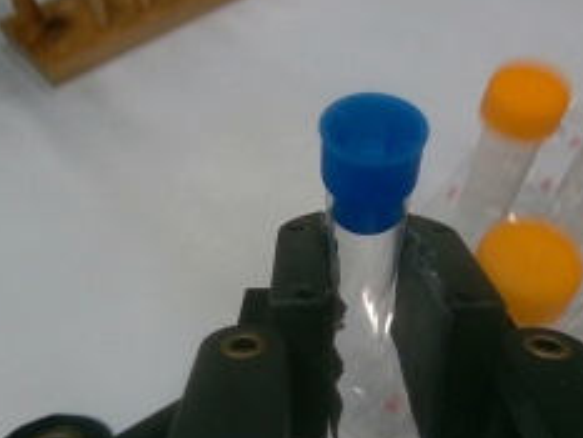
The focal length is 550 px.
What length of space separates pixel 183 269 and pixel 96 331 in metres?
0.04

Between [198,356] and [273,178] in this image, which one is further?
[273,178]

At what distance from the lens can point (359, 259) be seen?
9.0cm

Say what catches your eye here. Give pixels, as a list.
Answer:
- blue screw cap (374, 201)

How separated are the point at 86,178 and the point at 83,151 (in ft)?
0.07

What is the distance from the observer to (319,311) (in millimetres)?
76

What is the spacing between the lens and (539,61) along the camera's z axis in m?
0.34

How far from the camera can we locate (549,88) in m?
0.14

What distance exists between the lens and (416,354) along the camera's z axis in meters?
0.09

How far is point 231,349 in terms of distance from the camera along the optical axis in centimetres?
7.2

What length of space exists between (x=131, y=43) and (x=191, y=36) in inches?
1.53

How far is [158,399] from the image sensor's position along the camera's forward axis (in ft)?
0.69

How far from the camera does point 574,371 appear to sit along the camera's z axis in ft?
0.21

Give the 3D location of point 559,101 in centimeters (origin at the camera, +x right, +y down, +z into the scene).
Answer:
(6.7, -2.9, 13.4)

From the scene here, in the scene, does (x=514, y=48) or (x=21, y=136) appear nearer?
(x=21, y=136)

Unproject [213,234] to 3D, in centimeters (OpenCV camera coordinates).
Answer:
(-3.7, 0.7, 26.1)

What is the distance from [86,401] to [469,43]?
0.990 feet
